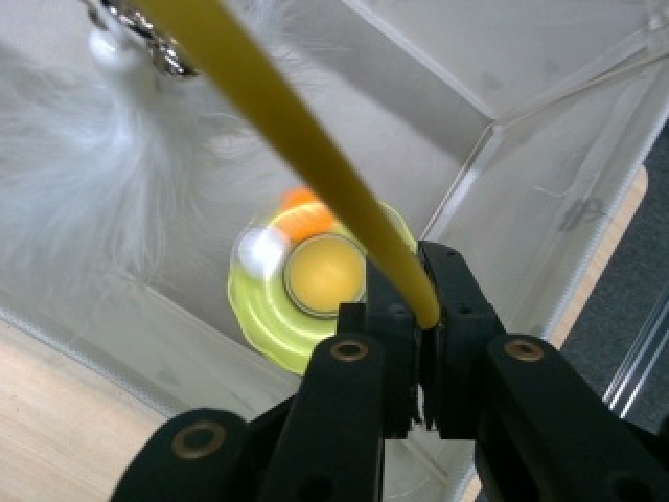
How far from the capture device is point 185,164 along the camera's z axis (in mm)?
339

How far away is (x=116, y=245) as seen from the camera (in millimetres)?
336

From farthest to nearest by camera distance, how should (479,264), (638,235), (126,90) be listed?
1. (638,235)
2. (126,90)
3. (479,264)

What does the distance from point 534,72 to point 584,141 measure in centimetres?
9.4

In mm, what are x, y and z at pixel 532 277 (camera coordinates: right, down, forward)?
(90, 12, 200)

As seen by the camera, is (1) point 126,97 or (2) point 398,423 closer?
(2) point 398,423

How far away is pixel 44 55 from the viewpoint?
33.3 cm

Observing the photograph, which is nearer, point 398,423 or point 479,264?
point 398,423

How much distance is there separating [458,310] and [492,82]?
31.1cm

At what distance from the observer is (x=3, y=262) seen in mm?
329

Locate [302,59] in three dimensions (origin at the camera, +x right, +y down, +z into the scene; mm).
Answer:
(-24, -149, 355)

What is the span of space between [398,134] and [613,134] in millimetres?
181

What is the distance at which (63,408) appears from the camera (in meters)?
0.33

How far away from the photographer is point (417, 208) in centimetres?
36.4

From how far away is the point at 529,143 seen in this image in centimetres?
29.8

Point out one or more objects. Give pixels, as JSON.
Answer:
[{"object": "yellow feather wand", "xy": [272, 116]}]

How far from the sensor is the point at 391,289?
0.296 ft

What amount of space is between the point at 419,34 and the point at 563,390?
0.35 meters
